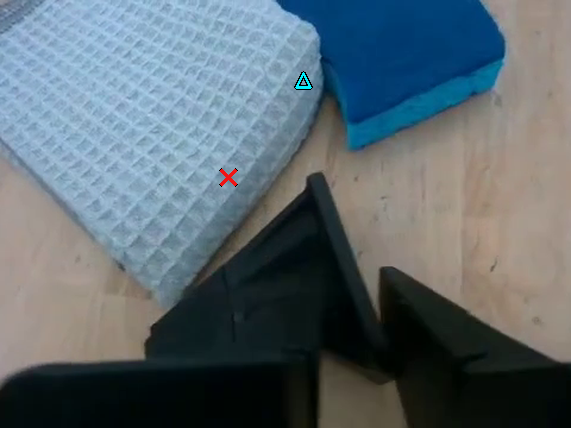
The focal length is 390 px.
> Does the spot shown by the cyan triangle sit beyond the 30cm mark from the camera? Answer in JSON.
{"answer": false}
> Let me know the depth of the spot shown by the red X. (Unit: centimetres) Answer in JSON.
{"answer_cm": 12.9}
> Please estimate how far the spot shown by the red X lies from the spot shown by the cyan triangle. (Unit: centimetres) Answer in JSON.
{"answer_cm": 4.4}
